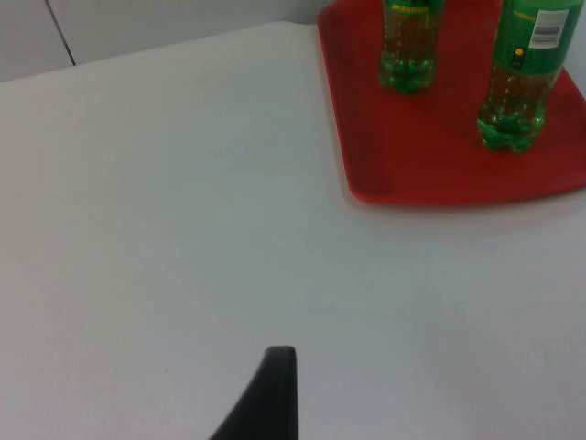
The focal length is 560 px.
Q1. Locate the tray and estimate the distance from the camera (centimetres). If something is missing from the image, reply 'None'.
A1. [439, 175], 54.1 centimetres

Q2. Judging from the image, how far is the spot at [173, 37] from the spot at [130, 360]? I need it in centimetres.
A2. 44.4 centimetres

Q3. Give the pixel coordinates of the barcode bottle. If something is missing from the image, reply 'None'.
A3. [521, 82]

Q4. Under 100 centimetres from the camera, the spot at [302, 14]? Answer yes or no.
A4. yes

